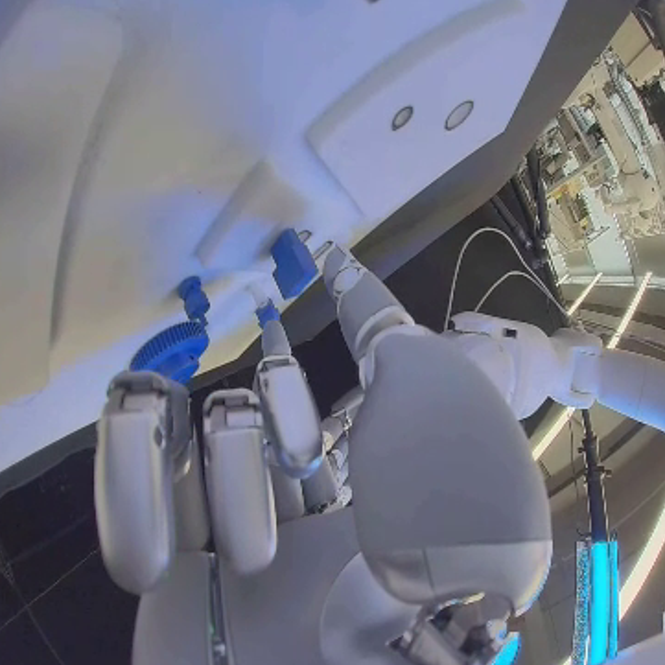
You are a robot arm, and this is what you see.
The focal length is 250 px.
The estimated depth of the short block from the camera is 12.6 centimetres.
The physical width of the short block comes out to 2.4 centimetres.
